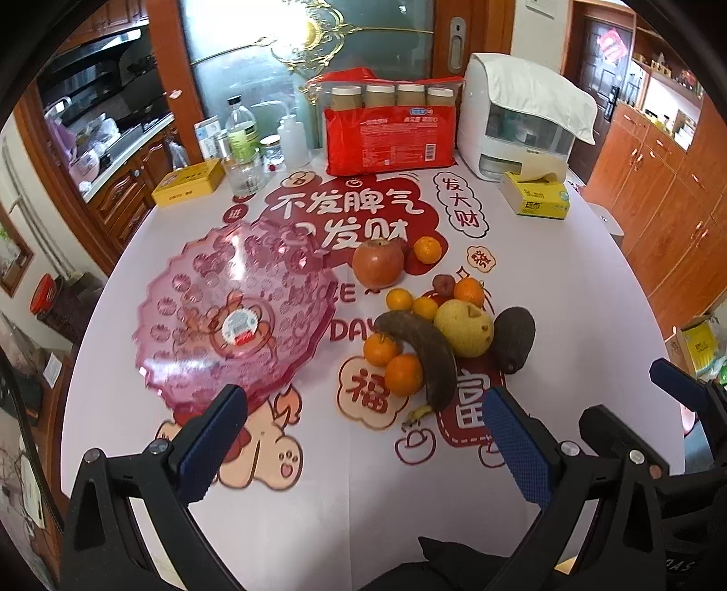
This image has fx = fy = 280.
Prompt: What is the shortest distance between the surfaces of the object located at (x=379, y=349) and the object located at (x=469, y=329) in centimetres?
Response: About 4.3cm

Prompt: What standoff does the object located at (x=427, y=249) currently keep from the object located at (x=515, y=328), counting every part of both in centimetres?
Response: About 12.7cm

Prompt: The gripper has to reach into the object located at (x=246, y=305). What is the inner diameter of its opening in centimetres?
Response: About 25.5cm

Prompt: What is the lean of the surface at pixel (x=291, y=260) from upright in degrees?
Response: About 43 deg

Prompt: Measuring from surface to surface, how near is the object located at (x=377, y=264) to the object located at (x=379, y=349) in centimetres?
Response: About 7.4cm

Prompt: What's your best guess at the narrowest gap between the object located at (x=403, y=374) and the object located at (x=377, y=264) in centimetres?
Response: About 10.4cm

